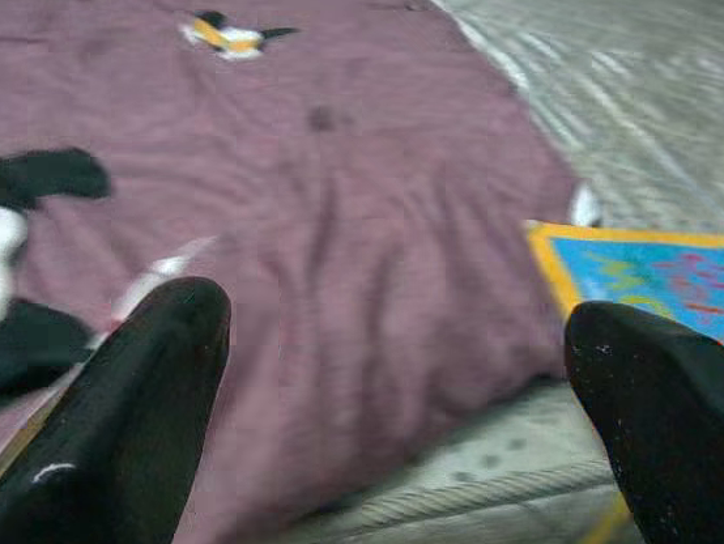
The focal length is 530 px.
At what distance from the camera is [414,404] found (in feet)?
0.744

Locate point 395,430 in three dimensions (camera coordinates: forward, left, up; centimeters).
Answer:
(22.2, -1.4, -6.7)

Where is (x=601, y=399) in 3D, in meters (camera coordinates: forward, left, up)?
(0.089, -0.040, -0.022)

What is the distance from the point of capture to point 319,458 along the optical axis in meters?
0.197

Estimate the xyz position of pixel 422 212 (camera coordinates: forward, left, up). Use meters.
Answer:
(0.275, -0.031, 0.031)

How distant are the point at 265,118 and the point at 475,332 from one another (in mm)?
285

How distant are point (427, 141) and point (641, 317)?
26.9 cm

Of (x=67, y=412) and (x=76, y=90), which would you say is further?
(x=76, y=90)

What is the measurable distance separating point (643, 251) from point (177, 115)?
1.224ft

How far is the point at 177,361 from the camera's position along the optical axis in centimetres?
7.4

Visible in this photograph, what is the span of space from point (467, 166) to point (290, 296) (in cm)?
15.4

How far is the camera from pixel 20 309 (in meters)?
0.275

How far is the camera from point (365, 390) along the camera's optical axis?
0.695ft

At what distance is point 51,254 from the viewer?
0.305 metres

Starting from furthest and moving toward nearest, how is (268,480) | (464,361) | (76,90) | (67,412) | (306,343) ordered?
(76,90), (464,361), (306,343), (268,480), (67,412)

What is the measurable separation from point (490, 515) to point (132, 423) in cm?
22.0

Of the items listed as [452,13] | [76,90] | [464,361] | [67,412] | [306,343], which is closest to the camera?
[67,412]

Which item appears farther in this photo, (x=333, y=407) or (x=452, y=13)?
(x=452, y=13)

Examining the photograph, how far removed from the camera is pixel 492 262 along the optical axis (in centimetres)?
28.3

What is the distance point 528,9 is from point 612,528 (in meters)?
0.762

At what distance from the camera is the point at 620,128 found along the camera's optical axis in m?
0.526

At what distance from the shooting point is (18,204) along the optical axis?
34.2 cm

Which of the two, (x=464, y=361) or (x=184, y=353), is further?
(x=464, y=361)
